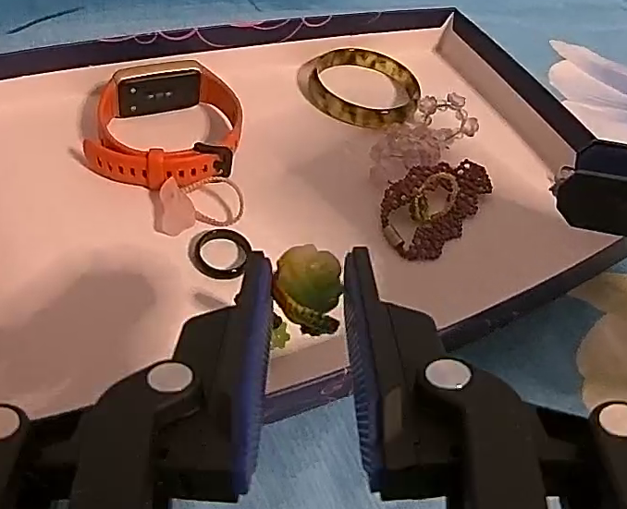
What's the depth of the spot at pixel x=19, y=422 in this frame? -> 0.073m
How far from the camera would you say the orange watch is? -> 0.253m
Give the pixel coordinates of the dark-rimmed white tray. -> x=199, y=42
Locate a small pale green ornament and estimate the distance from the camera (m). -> x=309, y=270, 0.124m
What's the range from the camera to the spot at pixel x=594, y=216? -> 0.161m
